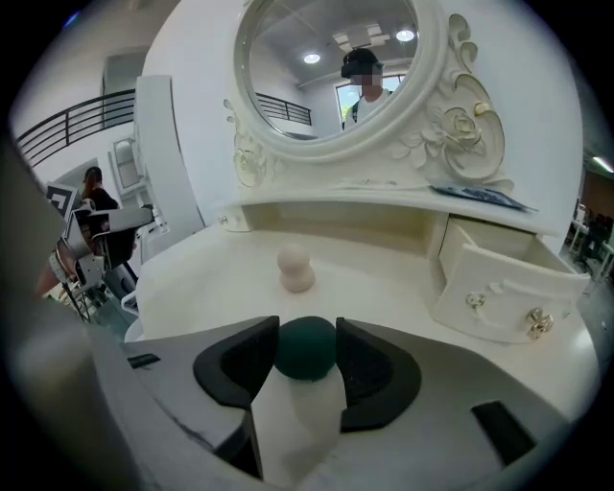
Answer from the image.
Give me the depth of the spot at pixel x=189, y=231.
approximately 34 inches

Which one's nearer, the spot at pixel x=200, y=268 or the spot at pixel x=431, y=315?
the spot at pixel x=431, y=315

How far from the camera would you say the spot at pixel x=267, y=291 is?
approximately 7 inches

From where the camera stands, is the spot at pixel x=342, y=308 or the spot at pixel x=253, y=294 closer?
the spot at pixel x=342, y=308

